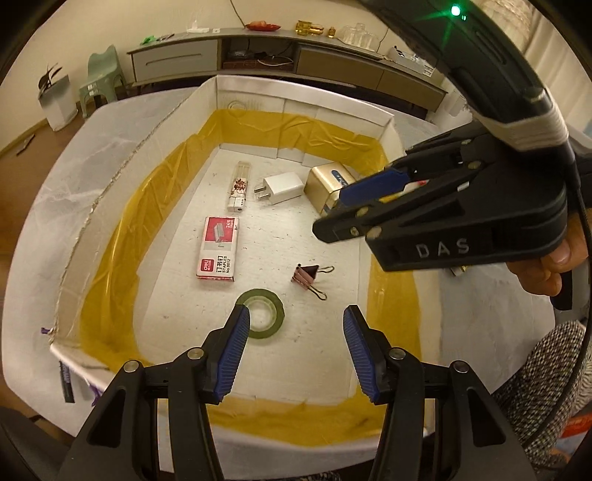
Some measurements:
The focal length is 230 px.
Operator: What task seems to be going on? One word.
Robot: Sorting
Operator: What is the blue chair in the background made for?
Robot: The chair is green, for sitting
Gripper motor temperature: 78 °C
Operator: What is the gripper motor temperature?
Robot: 78 °C
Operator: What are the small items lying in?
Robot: A shallow white box
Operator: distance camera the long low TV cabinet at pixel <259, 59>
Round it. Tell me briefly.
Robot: I'd say 1.10 m.
